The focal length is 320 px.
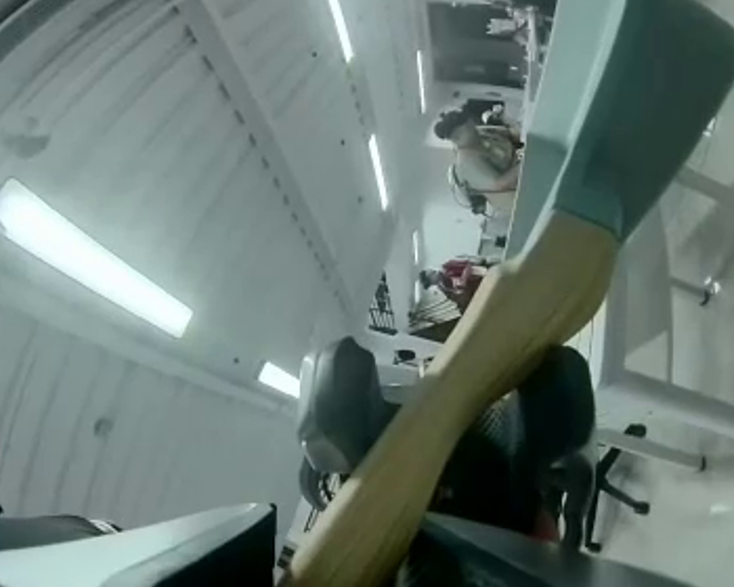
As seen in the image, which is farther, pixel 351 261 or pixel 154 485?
pixel 351 261

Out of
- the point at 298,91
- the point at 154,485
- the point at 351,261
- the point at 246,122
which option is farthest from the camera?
the point at 351,261

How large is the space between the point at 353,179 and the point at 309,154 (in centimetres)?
116.8

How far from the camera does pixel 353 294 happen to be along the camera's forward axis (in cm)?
507.6

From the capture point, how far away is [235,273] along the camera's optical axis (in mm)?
2633

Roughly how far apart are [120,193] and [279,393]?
2.496 meters

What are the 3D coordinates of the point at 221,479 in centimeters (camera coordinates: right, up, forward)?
(-149.9, -185.6, 266.5)

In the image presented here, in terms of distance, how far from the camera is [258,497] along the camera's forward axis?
3.395 m

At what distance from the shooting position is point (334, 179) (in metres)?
3.930

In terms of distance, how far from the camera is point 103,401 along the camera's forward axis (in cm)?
149.5

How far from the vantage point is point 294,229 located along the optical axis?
3.390 meters

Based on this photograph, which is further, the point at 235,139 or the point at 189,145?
the point at 235,139

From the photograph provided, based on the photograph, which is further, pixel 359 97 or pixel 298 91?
pixel 359 97

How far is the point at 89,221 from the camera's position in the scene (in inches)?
53.81

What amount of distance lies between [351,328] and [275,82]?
3.641 meters

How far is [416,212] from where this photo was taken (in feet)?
18.991

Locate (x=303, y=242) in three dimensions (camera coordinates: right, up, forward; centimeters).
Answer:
(-71.7, 59.3, 359.5)

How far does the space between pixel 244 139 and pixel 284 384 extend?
2227 mm

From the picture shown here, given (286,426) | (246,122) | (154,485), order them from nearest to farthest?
(154,485) < (246,122) < (286,426)

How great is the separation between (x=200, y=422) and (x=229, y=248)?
151.4cm

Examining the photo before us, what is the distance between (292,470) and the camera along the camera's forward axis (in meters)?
4.208

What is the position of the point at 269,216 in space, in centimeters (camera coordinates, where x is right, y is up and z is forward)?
(-90.8, 74.4, 295.3)

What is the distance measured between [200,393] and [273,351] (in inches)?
43.26
